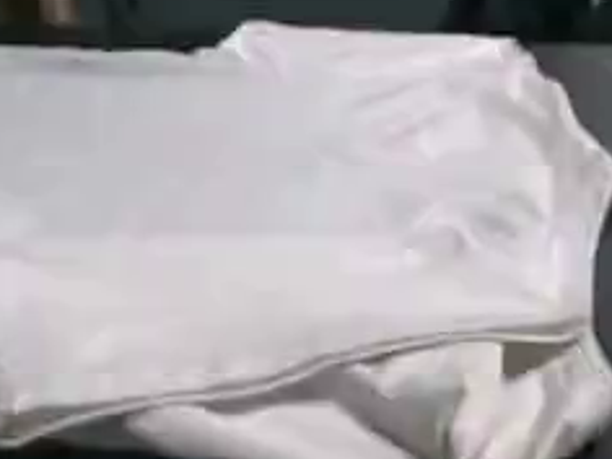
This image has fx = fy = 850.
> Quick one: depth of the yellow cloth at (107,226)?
I can't answer that: there isn't a yellow cloth in the photo.
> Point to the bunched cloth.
(439,403)
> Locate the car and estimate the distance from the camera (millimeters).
I can't spot any car.
